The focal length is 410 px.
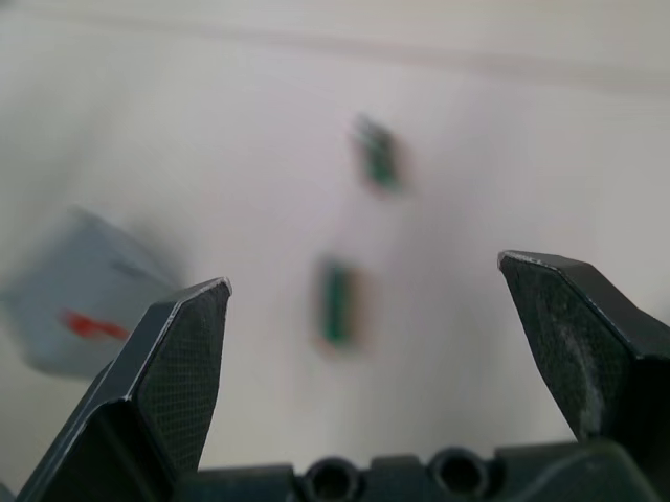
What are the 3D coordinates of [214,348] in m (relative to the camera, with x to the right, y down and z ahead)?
(-0.027, 0.022, 0.092)

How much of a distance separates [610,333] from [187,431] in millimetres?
72

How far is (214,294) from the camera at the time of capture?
0.10 metres

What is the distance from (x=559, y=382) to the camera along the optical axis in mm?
78

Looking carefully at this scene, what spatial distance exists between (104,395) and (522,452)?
0.197ft

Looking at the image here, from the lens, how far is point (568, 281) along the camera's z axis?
74 mm

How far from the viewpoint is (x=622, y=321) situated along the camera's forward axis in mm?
63

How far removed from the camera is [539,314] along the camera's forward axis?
0.09m

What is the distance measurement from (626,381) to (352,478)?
0.04m

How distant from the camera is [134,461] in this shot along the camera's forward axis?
6.3 centimetres

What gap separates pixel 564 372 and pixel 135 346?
0.08 m

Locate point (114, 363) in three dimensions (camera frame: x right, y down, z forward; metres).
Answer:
(-0.035, 0.018, 0.065)

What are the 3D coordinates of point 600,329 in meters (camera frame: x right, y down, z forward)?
(0.042, 0.013, 0.065)

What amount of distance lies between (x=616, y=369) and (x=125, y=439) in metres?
0.07

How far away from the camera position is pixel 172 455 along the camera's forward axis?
66mm

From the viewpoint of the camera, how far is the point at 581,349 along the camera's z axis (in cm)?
7.0

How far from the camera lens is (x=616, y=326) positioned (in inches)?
2.46
